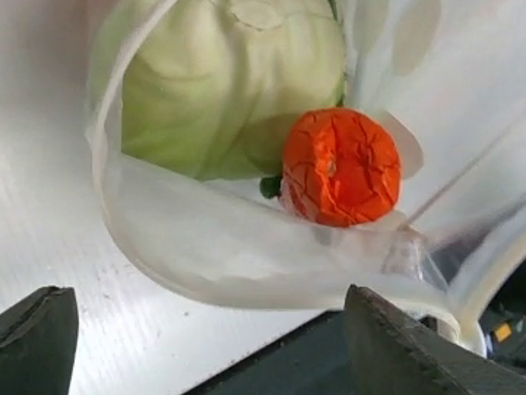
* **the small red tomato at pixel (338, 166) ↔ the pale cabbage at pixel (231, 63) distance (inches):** 1.9
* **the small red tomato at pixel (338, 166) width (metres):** 0.037
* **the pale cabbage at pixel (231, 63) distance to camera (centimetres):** 20.5
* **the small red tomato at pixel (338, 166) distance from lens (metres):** 0.195
